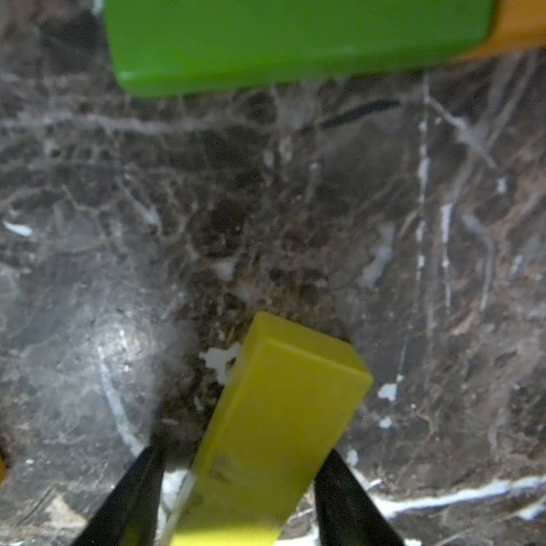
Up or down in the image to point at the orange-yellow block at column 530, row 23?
up
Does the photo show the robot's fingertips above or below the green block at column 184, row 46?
below
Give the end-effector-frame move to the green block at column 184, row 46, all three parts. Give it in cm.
0.9cm left, 9.7cm up and 0.4cm back
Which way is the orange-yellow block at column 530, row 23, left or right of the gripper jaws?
right
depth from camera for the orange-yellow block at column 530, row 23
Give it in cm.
~4.8cm
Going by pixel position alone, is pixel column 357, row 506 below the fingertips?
yes
